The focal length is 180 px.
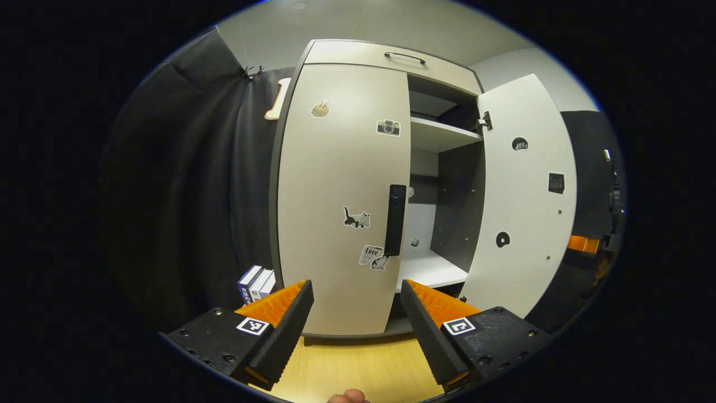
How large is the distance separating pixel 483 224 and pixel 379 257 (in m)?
0.29

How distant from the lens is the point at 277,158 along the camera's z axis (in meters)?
0.30

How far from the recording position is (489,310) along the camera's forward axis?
0.209 feet

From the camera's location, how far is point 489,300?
0.971 feet

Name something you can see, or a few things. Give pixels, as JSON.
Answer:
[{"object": "bar handle", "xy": [404, 56]}]

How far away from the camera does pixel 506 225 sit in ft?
0.98

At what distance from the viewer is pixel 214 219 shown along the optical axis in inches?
22.28

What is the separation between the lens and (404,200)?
30.4 cm

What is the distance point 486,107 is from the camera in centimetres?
32.3

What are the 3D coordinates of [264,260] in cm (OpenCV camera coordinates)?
(-45.4, 31.2, 74.7)

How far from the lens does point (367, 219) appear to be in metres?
0.34

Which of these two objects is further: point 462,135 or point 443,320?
point 462,135

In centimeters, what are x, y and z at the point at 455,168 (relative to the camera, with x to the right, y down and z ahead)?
(33.0, -13.8, 53.3)

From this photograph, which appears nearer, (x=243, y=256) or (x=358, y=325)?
(x=358, y=325)

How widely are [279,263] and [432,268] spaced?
0.45 metres

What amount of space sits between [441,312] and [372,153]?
1.014 feet

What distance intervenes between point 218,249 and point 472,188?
38.61 inches

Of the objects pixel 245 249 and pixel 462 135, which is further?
pixel 245 249
